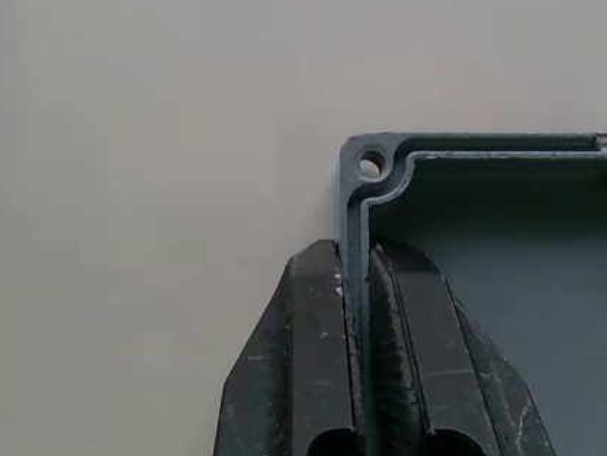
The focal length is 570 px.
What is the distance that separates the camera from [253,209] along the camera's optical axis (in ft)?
0.361

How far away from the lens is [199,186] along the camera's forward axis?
110 mm

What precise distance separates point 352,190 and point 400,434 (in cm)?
3.8

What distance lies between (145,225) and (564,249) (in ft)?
0.251

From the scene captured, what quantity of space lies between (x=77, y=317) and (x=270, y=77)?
0.193ft

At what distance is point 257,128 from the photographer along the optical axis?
11.2cm

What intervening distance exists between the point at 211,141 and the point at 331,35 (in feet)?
0.109

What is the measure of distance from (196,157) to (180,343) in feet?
0.116

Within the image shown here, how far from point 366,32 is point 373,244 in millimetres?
51

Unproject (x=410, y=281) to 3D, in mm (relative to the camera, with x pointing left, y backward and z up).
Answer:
(-14, -77, -7)

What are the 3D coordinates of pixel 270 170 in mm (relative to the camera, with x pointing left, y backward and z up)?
(6, -111, 11)

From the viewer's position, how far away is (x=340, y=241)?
0.290 ft

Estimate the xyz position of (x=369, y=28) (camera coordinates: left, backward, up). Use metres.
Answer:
(-0.014, -0.117, 0.041)

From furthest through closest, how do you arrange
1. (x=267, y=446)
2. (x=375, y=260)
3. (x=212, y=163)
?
1. (x=212, y=163)
2. (x=375, y=260)
3. (x=267, y=446)

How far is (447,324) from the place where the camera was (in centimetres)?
7.0

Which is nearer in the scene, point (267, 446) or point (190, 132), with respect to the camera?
point (267, 446)

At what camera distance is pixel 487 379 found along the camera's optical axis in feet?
0.214

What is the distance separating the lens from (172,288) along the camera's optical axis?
0.108 metres

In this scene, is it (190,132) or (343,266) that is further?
(190,132)

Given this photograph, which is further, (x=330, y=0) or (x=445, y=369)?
(x=330, y=0)

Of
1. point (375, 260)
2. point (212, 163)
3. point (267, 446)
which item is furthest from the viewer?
point (212, 163)

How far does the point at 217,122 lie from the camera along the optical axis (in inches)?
4.37

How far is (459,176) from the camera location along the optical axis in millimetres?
95
